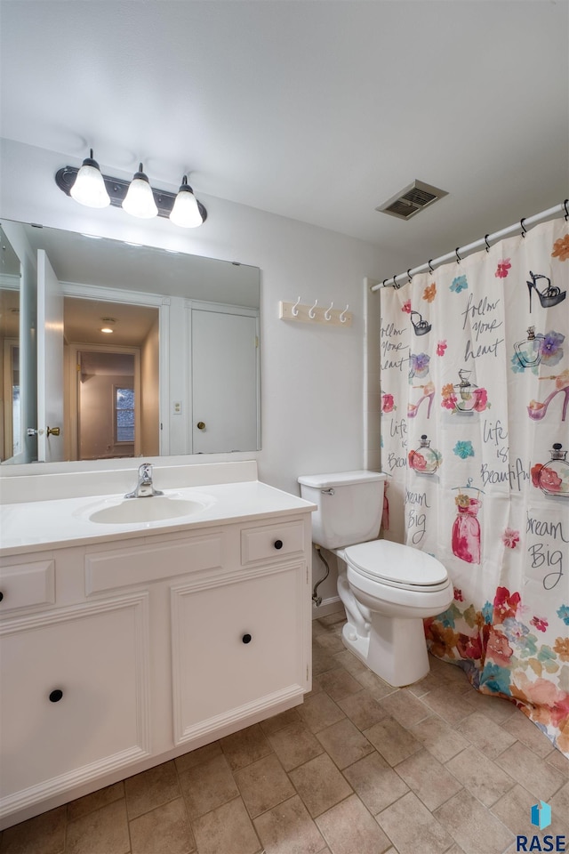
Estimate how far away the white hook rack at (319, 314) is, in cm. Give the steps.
Opposite edges: (278, 308), (351, 315)
True size ≈ 39.4 cm
Size in pixels = √((351 - 278)² + (315 - 308)²) = 73 px
Focal length ≈ 360 px
Distance from the camera = focal length · true size / size in pixels = 360 · 39.4 / 73 = 194.3 cm
